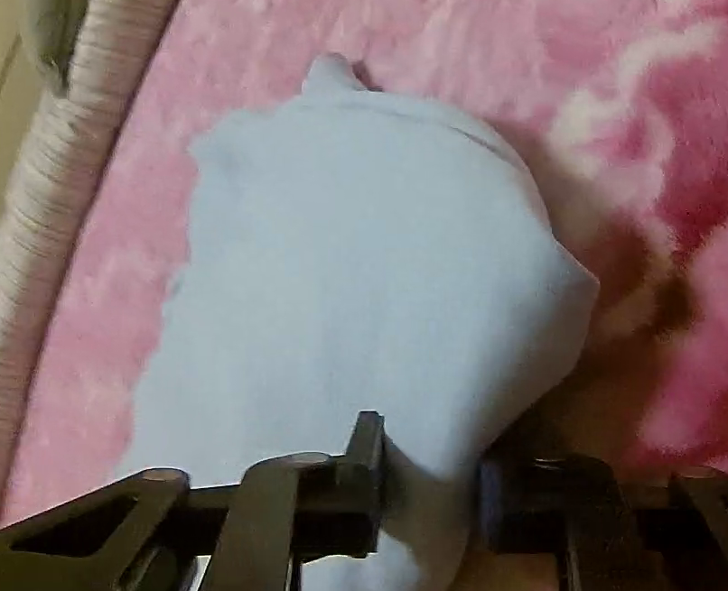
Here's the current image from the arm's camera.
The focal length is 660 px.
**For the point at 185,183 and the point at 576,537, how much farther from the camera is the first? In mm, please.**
Around 432 millimeters, I think.

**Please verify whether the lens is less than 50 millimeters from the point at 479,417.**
No.

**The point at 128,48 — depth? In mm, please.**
I'd say 775 millimeters.

